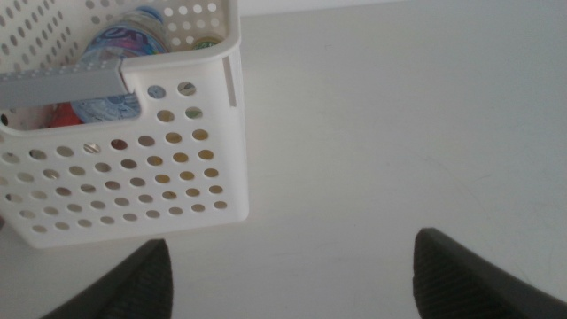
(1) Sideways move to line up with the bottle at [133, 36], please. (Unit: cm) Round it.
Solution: For the bottle at [133, 36]: 12 cm left.
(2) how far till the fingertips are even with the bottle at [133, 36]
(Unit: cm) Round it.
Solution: 23 cm along the approach axis.
